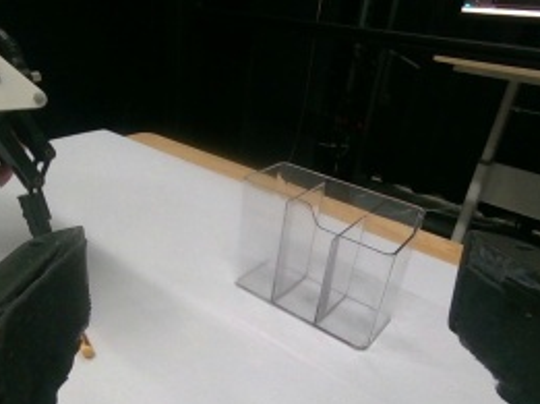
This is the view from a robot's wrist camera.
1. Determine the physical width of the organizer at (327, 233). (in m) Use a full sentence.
The organizer at (327, 233) is roughly 0.13 meters across.
